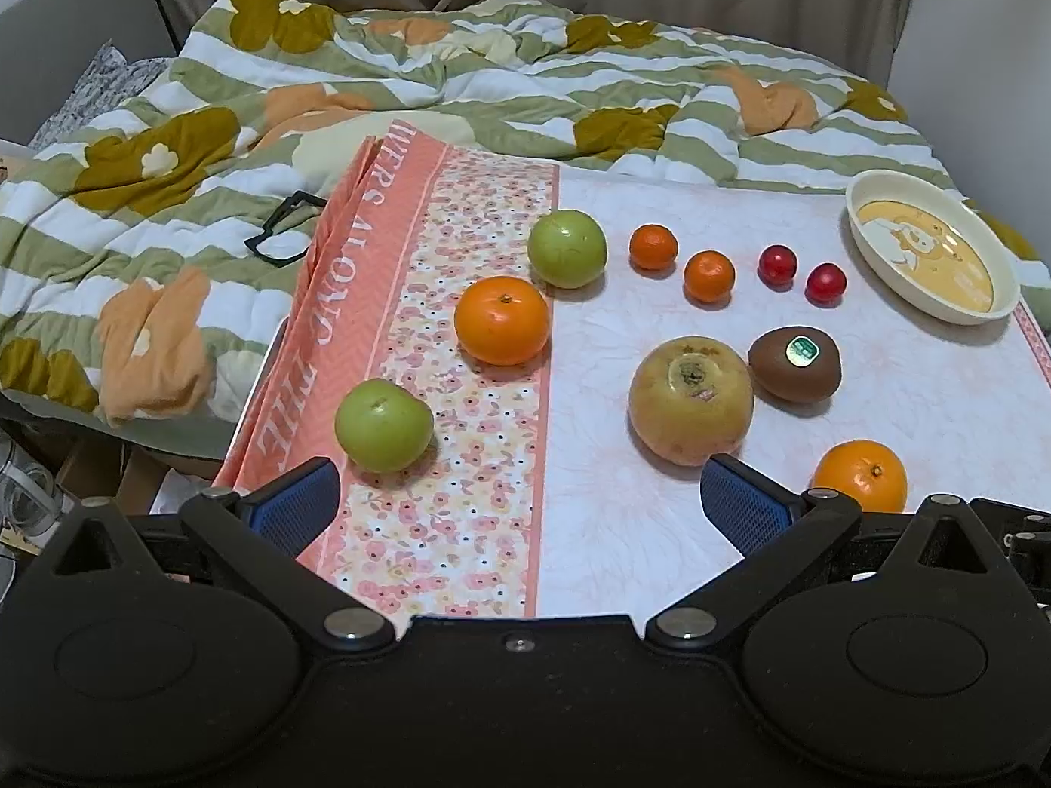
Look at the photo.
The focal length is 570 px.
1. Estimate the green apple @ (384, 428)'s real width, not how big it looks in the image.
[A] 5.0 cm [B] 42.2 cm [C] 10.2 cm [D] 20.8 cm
[A]
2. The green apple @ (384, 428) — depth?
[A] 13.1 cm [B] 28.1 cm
[B]
